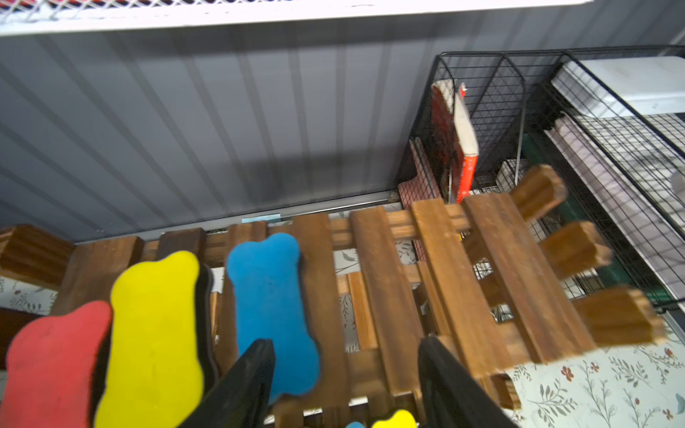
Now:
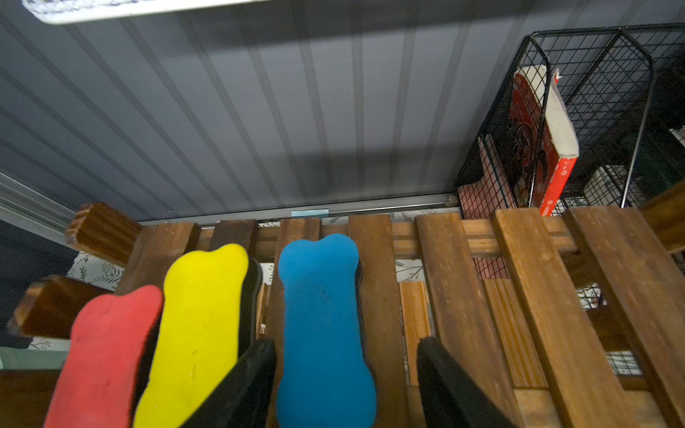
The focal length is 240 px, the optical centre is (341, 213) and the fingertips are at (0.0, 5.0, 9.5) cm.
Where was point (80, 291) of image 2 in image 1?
[9, 319]
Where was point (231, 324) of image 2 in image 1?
[186, 323]
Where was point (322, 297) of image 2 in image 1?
[269, 288]
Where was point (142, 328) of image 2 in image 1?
[91, 342]
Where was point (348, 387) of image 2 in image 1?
[293, 353]
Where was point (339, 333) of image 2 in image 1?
[285, 313]
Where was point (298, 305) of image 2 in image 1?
[248, 298]
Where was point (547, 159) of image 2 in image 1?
[458, 158]
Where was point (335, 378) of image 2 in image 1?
[283, 348]
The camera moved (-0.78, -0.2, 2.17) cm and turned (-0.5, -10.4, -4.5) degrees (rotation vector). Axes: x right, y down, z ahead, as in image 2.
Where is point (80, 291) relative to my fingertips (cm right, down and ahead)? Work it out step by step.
In image 1: (9, 319)
Lens distortion: small
With the camera's turn undone = (9, 319) rotated by (0.5, 10.4, 4.5) degrees = (107, 277)
Parallax in x = 107 - 80 = 27 px
Pixels from centre = 107 - 341 = -234 px
Depth = (focal length · move right - pixels from centre · move ahead) / parallax = (240 · (-0.78) - (-234) · 2.17) / 27 = (-187.2 - (-507.78)) / 27 = 320.58 / 27 = 11.9 cm
Right of the camera ≈ -13.0 cm
Down from the camera ≈ 3.6 cm
From the fingertips = (right, down, depth) - fingertips = (-13.0, 3.6, 11.9) - (0.0, 5.0, 9.5) = (-13.0, -1.4, 2.4) cm
Is that point where the fingertips would close? no
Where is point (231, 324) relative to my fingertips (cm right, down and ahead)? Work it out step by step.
In image 1: (186, 323)
Lens distortion: small
With the camera's turn undone = (186, 323) rotated by (0.5, 10.4, 4.5) degrees = (235, 301)
Parallax in y = 301 - 324 = -23 px
Pixels from centre = 301 - 213 = 88 px
Depth = (focal length · move down - pixels from centre · move ahead) / parallax = (240 · (-0.2) - 88 · 2.17) / (-23) = (-48 - 190.96) / (-23) = -238.96 / (-23) = 10.4 cm
Right of the camera ≈ -4.8 cm
Down from the camera ≈ 4.5 cm
From the fingertips = (right, down, depth) - fingertips = (-4.8, 4.5, 10.4) - (0.0, 5.0, 9.5) = (-4.8, -0.5, 0.9) cm
Is that point where the fingertips would close? maybe
